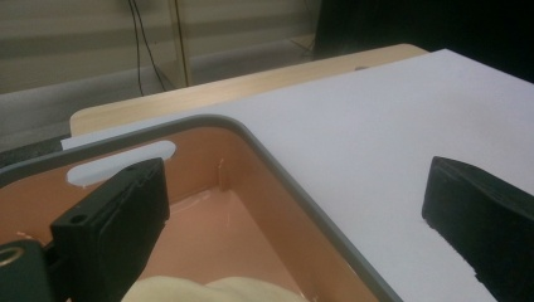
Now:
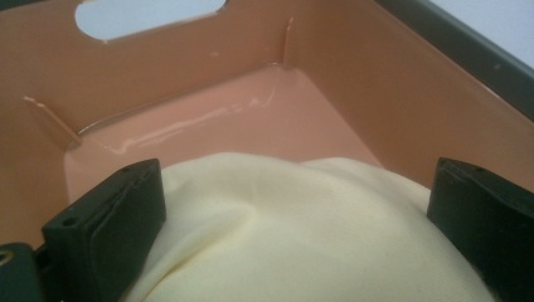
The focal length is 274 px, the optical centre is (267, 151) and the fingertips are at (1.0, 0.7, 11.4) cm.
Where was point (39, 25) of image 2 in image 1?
[40, 184]
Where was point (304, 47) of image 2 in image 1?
[232, 177]
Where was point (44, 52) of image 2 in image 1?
[39, 199]
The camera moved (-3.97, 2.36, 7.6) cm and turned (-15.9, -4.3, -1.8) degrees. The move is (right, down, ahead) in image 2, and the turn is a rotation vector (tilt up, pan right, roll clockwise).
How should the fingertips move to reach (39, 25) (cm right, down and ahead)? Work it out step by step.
Same point in image 1: (40, 184)
Lens distortion: small
With the camera's turn undone = (40, 184) rotated by (15.9, 4.3, 1.8) degrees = (71, 101)
Shift in y = 101 - 25 = 76 px
Pixels from centre = 101 - 151 = -50 px
Depth = (focal length · move down - pixels from centre · move ahead) / shift = (274 · 2.36 - (-50) · 7.6) / 76 = (646.64 - (-380)) / 76 = 1026.64 / 76 = 13.5 cm
Right of the camera = (x - centre x) · depth / focal length = (39 - 267) · 13.5 / 274 = -11.2 cm
Down from the camera = (y - centre y) · depth / focal length = (25 - 151) · 13.5 / 274 = -6.2 cm
Offset = (right, down, depth) - fingertips = (-11.2, -6.2, 13.5) - (1.0, 0.7, 11.4) = (-12.2, -6.9, 2.1) cm
Between the fingers? no
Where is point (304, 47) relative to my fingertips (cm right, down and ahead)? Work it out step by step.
Same point in image 1: (232, 177)
Lens distortion: small
With the camera's turn undone = (232, 177) rotated by (15.9, 4.3, 1.8) degrees = (253, 100)
Shift in y = 100 - 47 = 53 px
Pixels from centre = 100 - 151 = -51 px
Depth = (focal length · move down - pixels from centre · move ahead) / shift = (274 · 2.36 - (-51) · 7.6) / 53 = (646.64 - (-387.6)) / 53 = 1034.24 / 53 = 19.5 cm
Right of the camera = (x - centre x) · depth / focal length = (304 - 267) · 19.5 / 274 = 2.6 cm
Down from the camera = (y - centre y) · depth / focal length = (47 - 151) · 19.5 / 274 = -7.4 cm
Offset = (right, down, depth) - fingertips = (2.6, -7.4, 19.5) - (1.0, 0.7, 11.4) = (1.6, -8.1, 8.1) cm
Between the fingers? no
